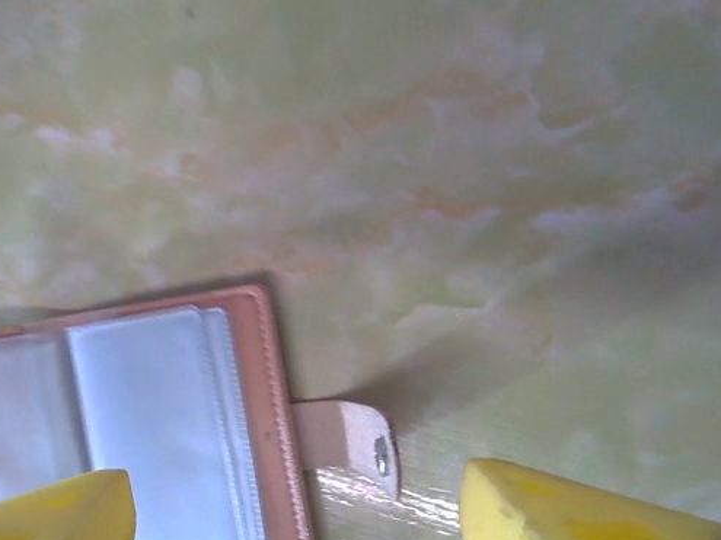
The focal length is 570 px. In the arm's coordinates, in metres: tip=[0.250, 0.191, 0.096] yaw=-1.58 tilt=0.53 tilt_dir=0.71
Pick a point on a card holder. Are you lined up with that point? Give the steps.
Card holder: at (108, 450)
Going straight down, the gripper lands at: (396, 373)
Error right in the image ≈ -0.104 m
Error up in the image ≈ -0.033 m
Image right, in the arm's axes = (cos(yaw), sin(yaw)) = (cos(-1.58), sin(-1.58)) = (-0.009, -1.000)
Image up, in the arm's axes = (-sin(yaw), cos(yaw)) = (1.000, -0.009)
Move = error right · image right + error up · image up = -0.104 · (-0.009, -1.000) + (-0.033) · (1.000, -0.009) = (-0.032, 0.104) m
Target = tip + move = (0.250, 0.191) + (-0.032, 0.104) = (0.218, 0.295) m
Length of the move = √((-0.032)² + 0.104²) = 0.109 m
Lined up (within 0.02 m)? 0.109 ≥ 0.02, so no
